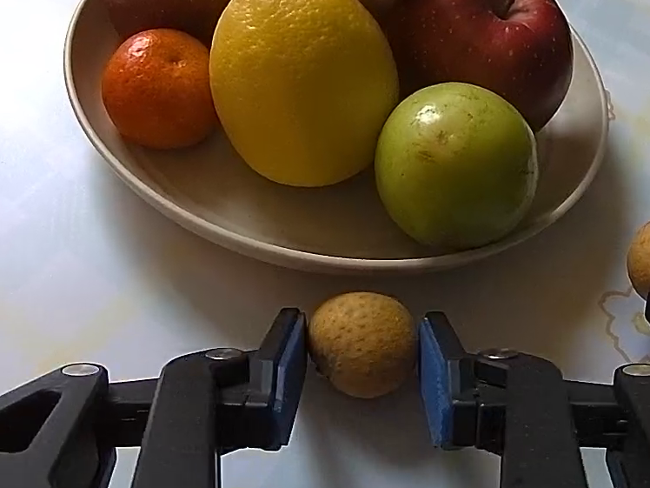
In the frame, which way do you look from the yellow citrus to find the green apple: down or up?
down
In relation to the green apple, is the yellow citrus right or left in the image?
left
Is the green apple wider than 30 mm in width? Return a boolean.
true
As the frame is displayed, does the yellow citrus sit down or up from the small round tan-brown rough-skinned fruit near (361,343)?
up
